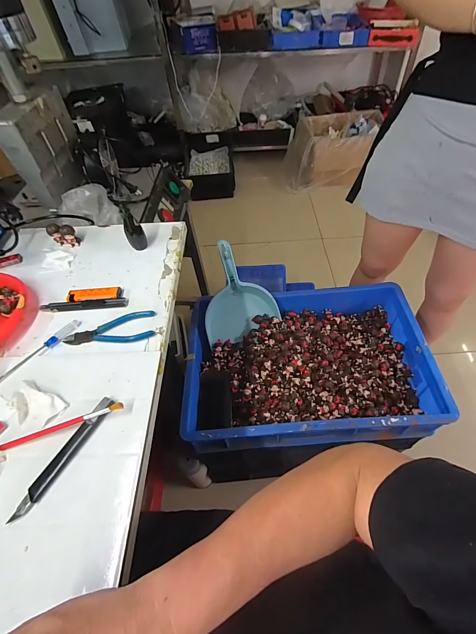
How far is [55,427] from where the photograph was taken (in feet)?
1.263

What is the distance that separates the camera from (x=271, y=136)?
2123 millimetres

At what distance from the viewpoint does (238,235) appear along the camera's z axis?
5.658 ft

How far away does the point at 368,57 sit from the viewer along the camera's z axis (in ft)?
7.048

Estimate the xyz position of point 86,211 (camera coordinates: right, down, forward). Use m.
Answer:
(-0.303, -0.214, 0.662)

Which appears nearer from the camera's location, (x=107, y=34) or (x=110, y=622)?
(x=110, y=622)

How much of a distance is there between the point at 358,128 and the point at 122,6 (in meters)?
1.562

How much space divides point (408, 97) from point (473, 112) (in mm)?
151

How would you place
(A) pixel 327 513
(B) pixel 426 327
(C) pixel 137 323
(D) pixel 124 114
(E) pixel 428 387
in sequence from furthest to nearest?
(D) pixel 124 114, (B) pixel 426 327, (E) pixel 428 387, (C) pixel 137 323, (A) pixel 327 513

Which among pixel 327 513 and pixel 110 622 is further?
pixel 327 513

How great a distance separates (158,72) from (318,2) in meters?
1.030

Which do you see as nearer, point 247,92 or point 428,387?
point 428,387

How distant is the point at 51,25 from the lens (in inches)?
63.37

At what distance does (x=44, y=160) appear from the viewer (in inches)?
25.07

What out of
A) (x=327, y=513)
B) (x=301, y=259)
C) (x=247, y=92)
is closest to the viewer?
(x=327, y=513)

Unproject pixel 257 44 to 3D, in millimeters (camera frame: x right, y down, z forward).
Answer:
(121, -1446, 1680)

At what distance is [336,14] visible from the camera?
1.838 metres

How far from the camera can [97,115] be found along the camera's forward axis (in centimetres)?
175.4

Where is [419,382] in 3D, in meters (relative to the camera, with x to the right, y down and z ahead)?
(0.452, 0.162, 0.721)

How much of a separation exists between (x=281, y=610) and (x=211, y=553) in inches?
5.89

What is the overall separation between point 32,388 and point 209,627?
0.337 metres

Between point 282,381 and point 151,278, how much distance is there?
40.1 centimetres

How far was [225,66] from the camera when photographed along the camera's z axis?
6.122 ft
